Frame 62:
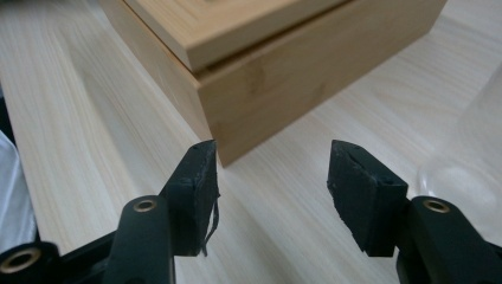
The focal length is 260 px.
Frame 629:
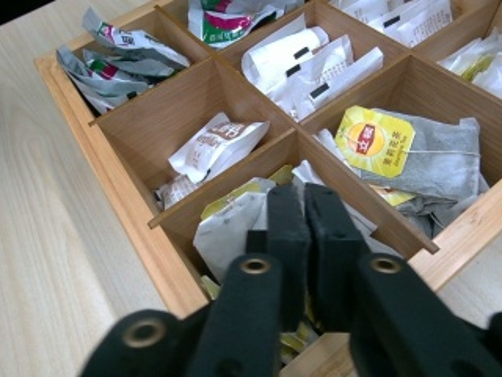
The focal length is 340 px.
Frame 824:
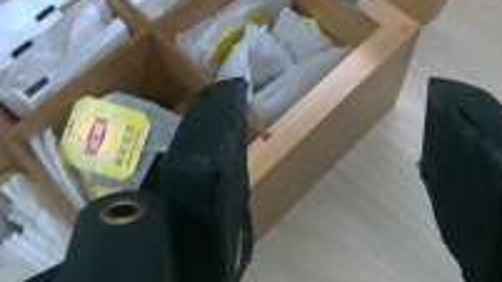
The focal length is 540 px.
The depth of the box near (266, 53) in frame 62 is 12 centimetres.
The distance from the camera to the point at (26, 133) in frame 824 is 21 centimetres.
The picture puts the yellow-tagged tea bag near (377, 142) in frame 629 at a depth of 15 centimetres.
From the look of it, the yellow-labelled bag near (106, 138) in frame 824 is 22 centimetres from the camera.
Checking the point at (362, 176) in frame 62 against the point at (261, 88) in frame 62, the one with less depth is the point at (362, 176) in frame 62.
